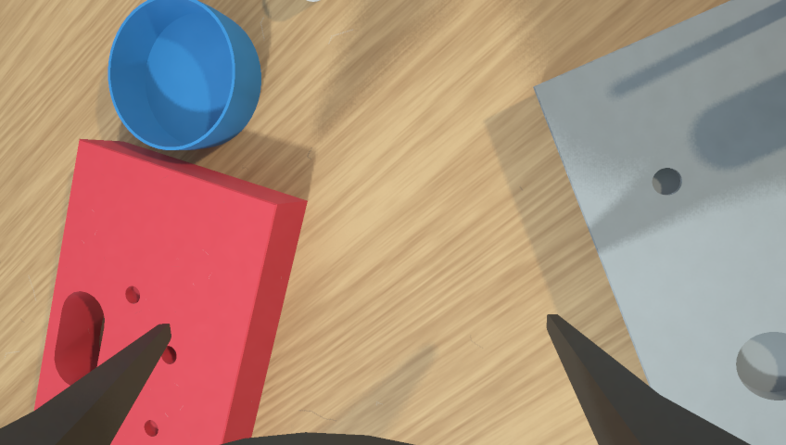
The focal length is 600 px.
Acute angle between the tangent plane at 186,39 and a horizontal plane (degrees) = 0
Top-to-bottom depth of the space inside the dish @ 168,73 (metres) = 0.02
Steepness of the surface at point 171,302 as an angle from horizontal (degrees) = 0
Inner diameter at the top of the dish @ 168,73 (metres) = 0.06
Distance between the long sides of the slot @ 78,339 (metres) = 0.02
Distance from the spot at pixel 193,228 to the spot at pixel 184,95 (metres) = 0.06
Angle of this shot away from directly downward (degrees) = 19
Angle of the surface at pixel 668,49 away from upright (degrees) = 90
